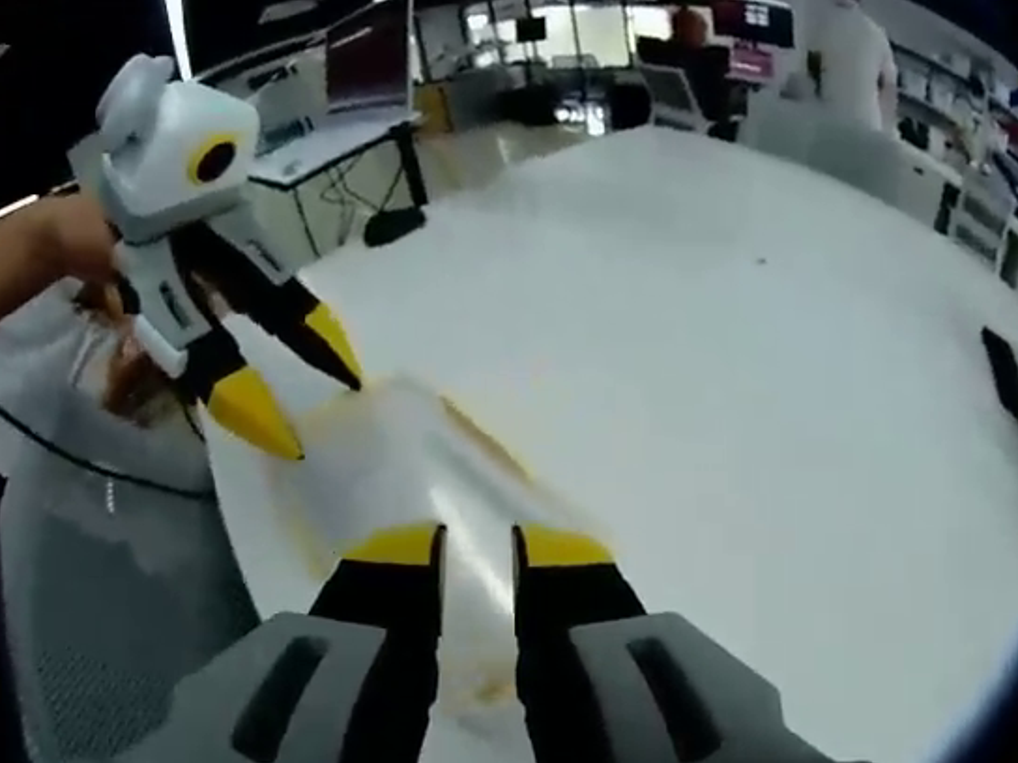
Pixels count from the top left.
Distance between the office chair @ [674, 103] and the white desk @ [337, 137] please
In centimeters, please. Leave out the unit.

202.1

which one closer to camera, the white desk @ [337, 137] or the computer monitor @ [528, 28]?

white desk

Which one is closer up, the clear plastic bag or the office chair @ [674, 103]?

clear plastic bag

